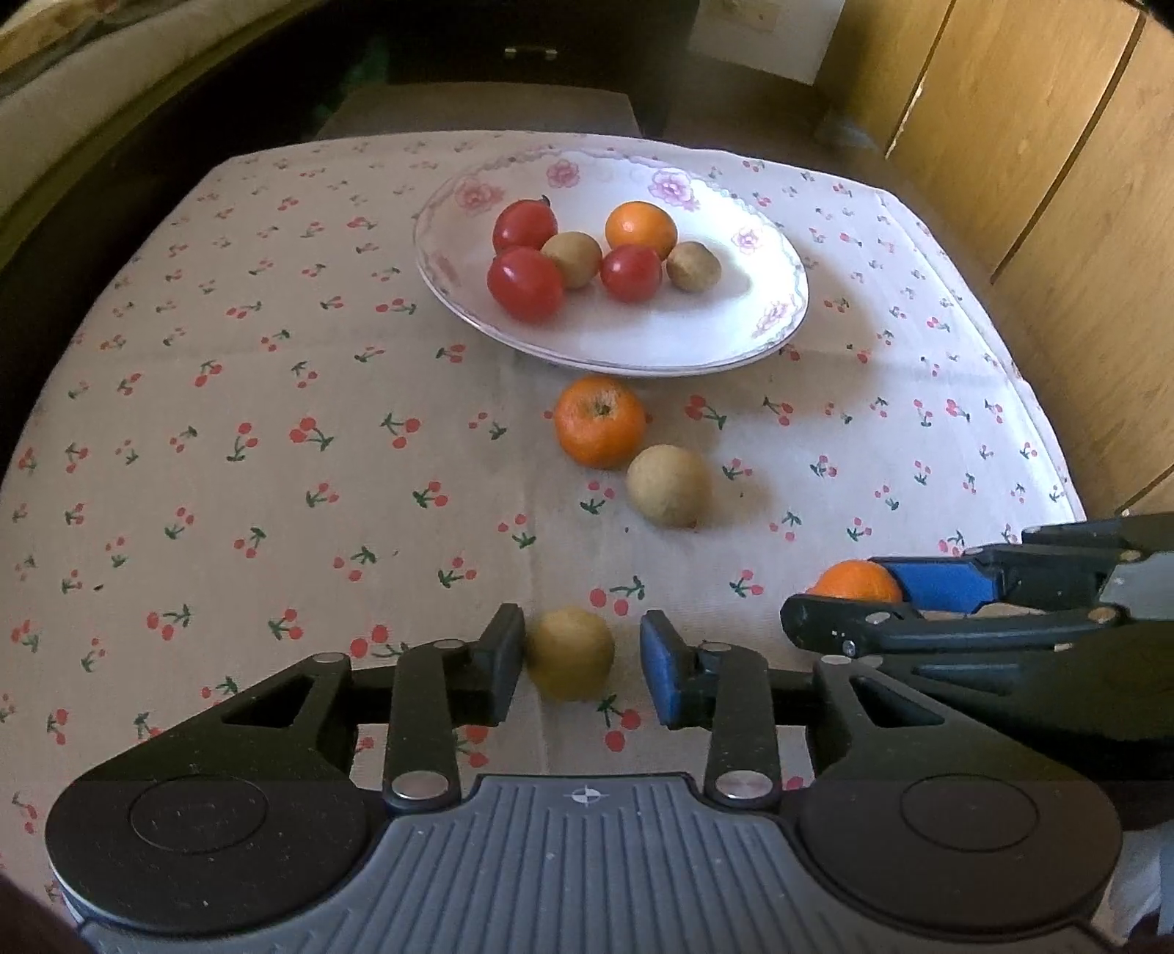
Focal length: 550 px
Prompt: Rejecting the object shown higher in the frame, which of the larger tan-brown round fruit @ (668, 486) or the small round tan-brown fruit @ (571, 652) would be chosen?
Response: The small round tan-brown fruit.

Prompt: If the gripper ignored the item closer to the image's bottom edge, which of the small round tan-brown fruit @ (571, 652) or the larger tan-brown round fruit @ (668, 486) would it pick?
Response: The larger tan-brown round fruit.

